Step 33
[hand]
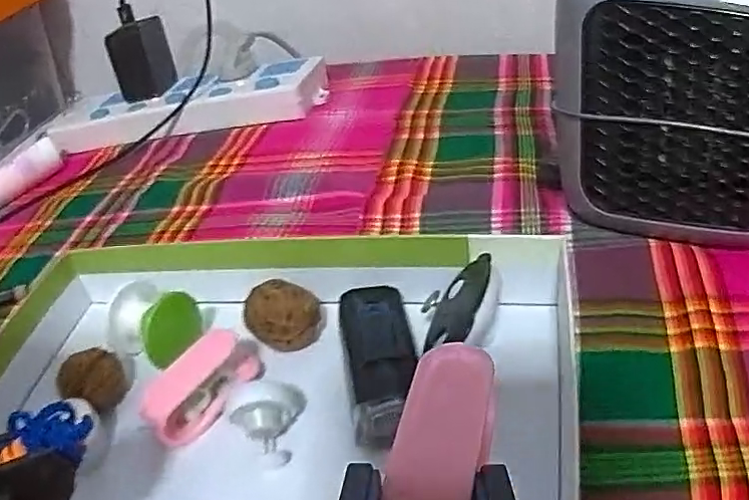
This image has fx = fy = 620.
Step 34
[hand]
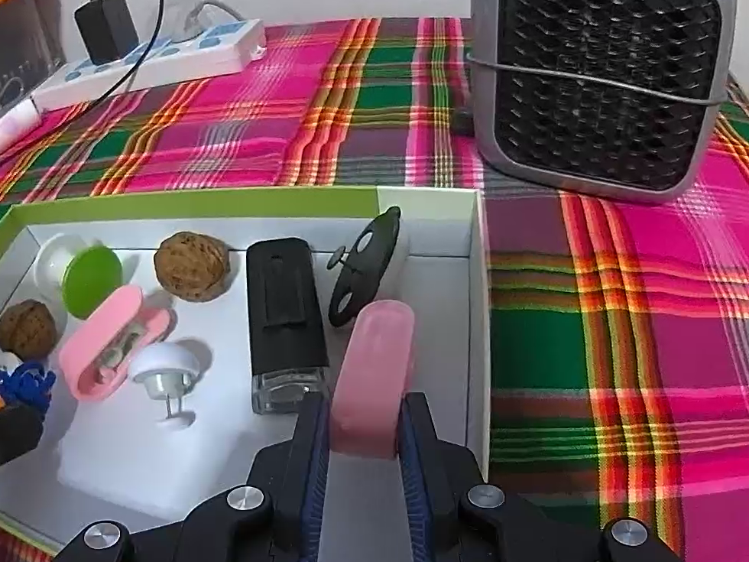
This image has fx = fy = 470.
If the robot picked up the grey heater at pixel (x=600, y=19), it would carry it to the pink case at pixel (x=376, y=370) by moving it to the left in the frame.
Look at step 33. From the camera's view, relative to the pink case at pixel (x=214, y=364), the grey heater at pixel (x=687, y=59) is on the right.
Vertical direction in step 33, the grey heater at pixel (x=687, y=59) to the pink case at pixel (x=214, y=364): down.
